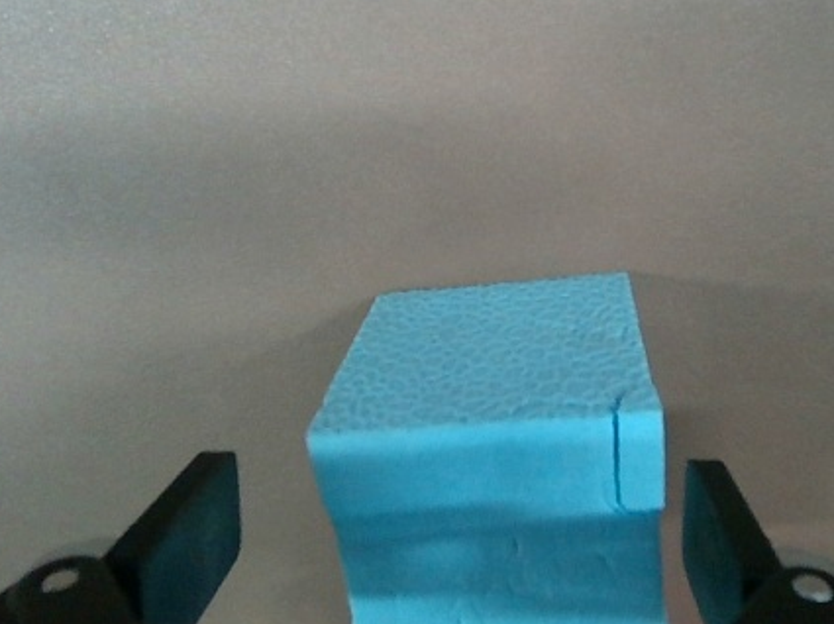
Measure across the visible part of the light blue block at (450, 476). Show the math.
Actual span ≈ 5.7 cm
Opposite edges: (317, 479), (664, 472)
Span in pixels = √((664 − 317)² + (479 − 472)²) = 347 px
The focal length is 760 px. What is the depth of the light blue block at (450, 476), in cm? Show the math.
Depth = focal length × actual span / span in pixels = 760 × 5.7 / 347 = 12.5 cm
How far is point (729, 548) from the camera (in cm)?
12.0
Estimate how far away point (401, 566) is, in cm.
13.0
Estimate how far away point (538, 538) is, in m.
0.13
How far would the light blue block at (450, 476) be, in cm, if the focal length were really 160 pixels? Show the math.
Depth = focal length × actual span / span in pixels = 160 × 5.7 / 347 = 2.6 cm
